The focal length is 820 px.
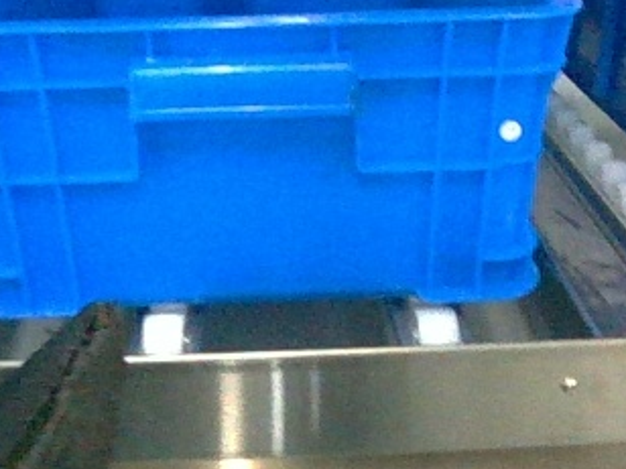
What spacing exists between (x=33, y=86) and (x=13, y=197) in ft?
0.206

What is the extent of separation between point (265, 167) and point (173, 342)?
102 millimetres

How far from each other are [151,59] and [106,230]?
9.6cm

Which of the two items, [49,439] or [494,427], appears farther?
[494,427]

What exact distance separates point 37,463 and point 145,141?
32.7cm

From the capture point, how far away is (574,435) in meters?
0.427

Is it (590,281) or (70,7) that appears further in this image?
(70,7)

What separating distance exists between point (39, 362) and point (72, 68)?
30.6cm

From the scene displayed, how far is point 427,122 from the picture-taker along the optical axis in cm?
39.4

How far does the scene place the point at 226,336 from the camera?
452 mm

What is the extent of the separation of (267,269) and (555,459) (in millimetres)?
181

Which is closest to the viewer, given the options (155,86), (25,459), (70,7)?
(25,459)

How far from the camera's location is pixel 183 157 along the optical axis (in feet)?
1.297

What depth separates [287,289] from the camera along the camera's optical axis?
1.437 feet

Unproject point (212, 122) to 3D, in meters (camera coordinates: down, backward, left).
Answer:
(-0.054, -0.387, 0.048)

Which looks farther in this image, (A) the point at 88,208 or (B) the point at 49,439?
(A) the point at 88,208

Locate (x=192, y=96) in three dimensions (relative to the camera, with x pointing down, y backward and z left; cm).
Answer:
(-6.3, -36.3, 5.5)

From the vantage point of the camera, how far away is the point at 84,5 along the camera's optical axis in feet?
2.300

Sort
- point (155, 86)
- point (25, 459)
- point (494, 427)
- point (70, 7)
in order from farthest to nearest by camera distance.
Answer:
point (70, 7) → point (494, 427) → point (155, 86) → point (25, 459)

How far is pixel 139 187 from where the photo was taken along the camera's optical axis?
1.322 feet

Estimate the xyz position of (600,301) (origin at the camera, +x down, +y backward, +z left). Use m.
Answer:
(0.034, -0.427, -0.148)

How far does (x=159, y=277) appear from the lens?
42.9 cm

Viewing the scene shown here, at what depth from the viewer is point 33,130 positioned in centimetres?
38.3
